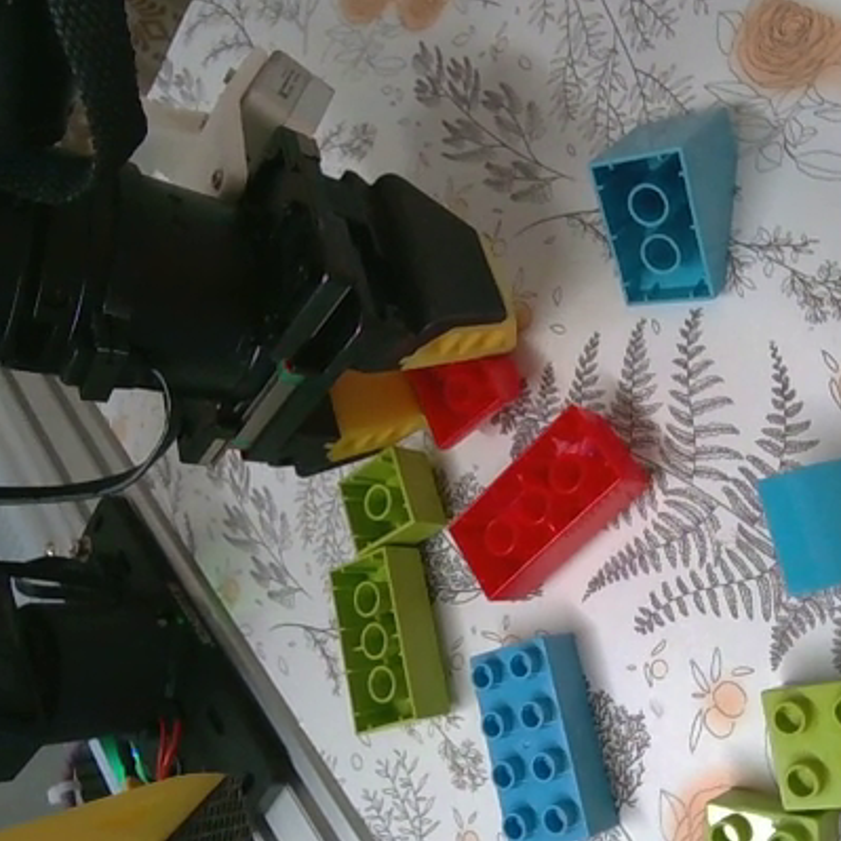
Taking x to grow rightward, would the offset dx = x_centre - x_object for the small blue brick at (551, 780) be negative or positive?
negative
Would a gripper entering from the left border of the photo reach the red lego at (574, 479) sooner than one entering from the right border?
no
